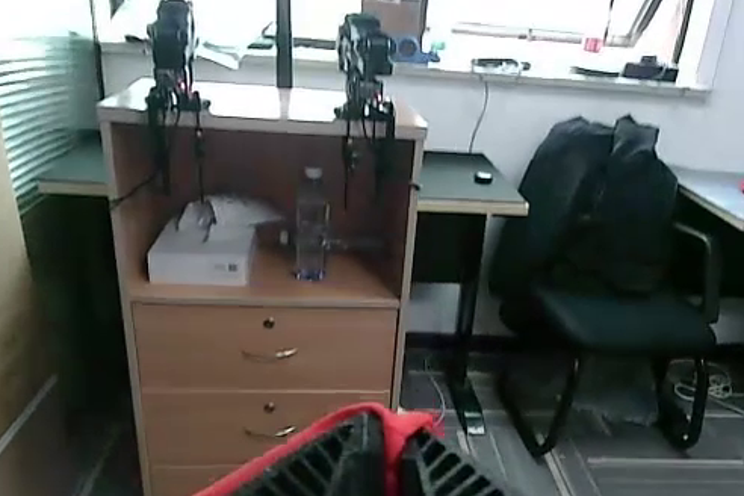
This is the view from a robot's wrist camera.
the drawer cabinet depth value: 1.49 m
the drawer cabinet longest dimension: 0.53 m
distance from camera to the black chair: 2.03 m
